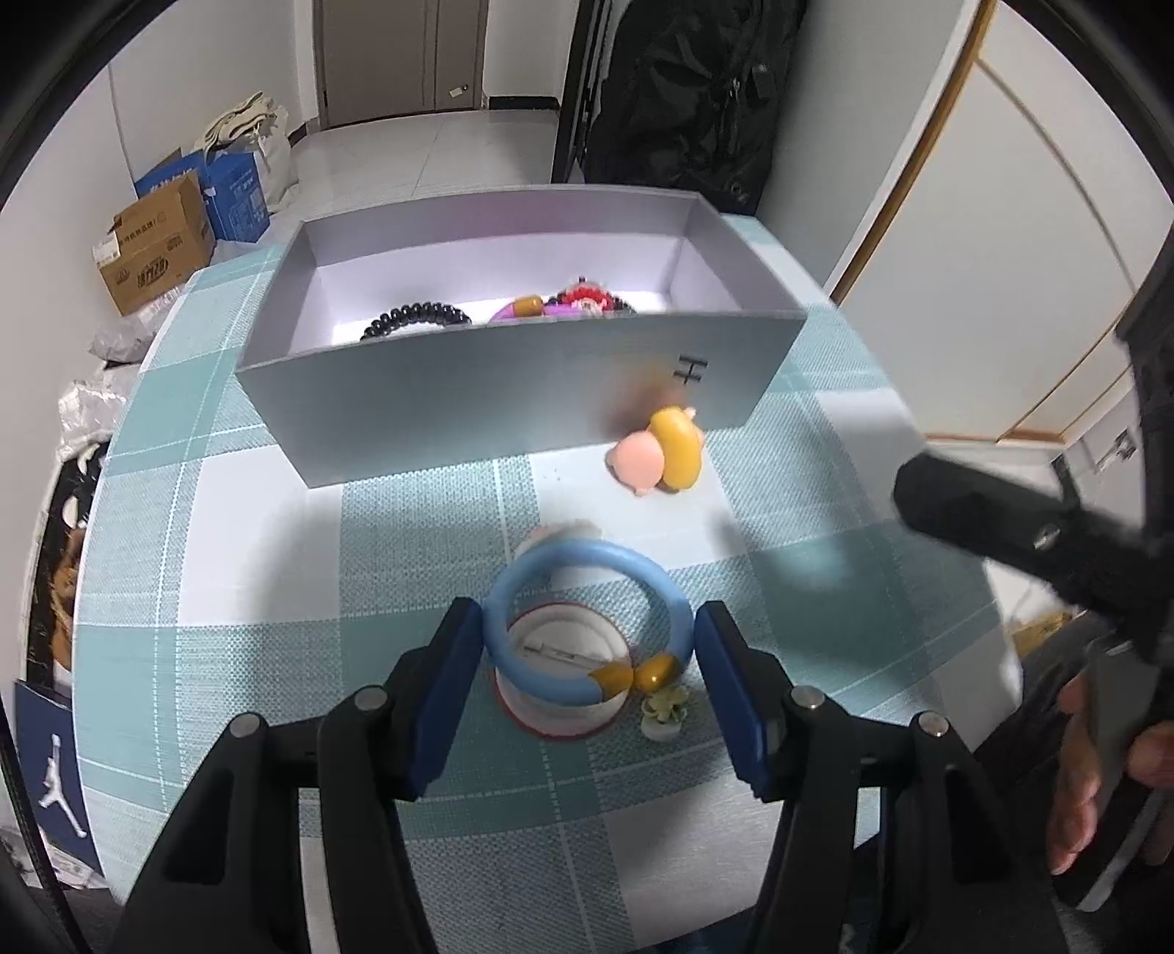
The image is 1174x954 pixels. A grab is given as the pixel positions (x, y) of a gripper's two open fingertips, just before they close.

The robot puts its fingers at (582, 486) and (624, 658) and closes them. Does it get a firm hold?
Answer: No

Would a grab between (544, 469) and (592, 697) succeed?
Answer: No

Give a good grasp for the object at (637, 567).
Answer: [[460, 598], [663, 550]]

